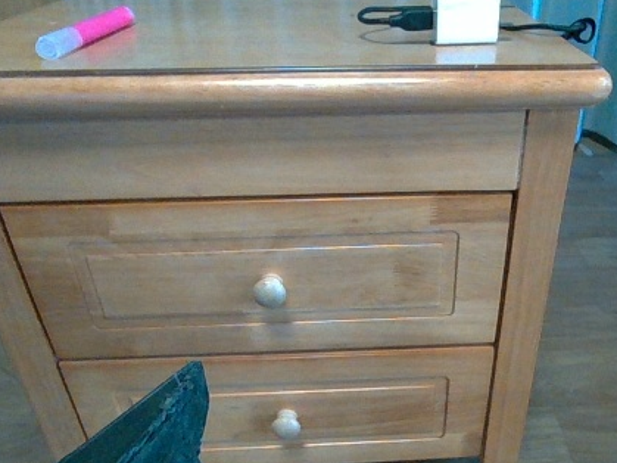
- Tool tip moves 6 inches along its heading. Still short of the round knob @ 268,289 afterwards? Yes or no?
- yes
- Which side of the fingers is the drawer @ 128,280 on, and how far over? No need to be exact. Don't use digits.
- left: eight inches
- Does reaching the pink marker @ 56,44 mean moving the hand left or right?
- left
